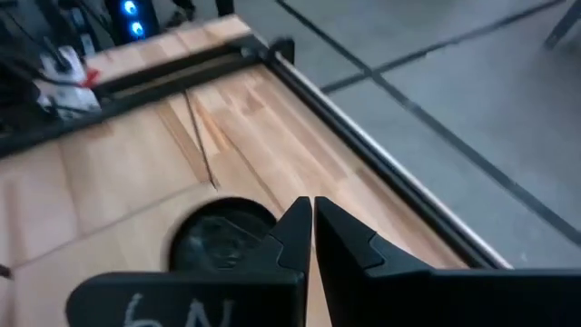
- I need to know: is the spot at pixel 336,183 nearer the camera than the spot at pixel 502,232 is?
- yes
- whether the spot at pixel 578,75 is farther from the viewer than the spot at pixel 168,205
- yes
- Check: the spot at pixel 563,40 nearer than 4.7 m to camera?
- yes
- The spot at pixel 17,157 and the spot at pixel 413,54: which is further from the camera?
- the spot at pixel 413,54
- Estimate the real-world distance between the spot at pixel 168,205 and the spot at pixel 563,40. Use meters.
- 3.01 m
